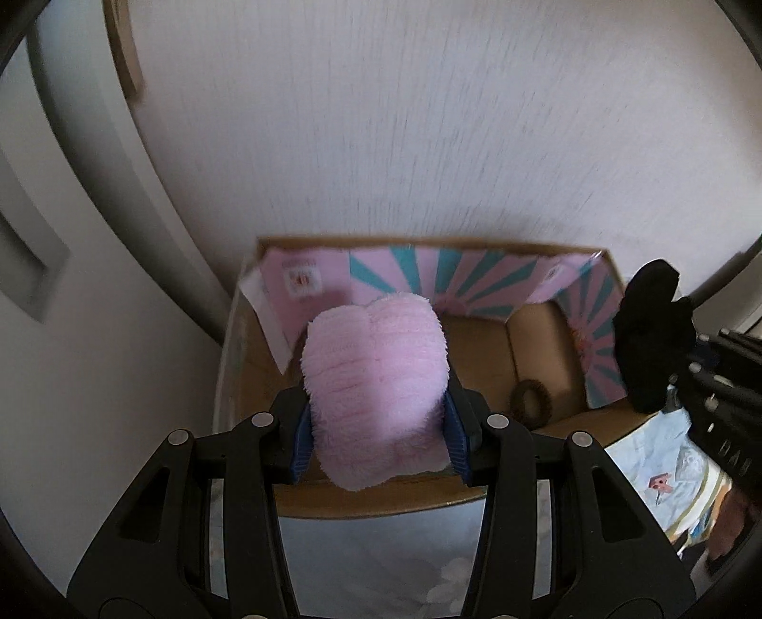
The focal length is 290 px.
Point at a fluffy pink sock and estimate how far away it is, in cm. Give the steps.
Position in the image: (377, 377)
Endpoints: (310, 403), (448, 380)
Span in the image = sqrt((448 - 310)^2 + (403 - 380)^2) = 140 px
Actual span ≈ 4.8 cm
Depth = focal length * actual span / span in the image = 290 * 4.8 / 140 = 9.9 cm
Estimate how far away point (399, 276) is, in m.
0.245
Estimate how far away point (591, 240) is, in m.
0.246
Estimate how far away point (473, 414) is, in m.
0.081
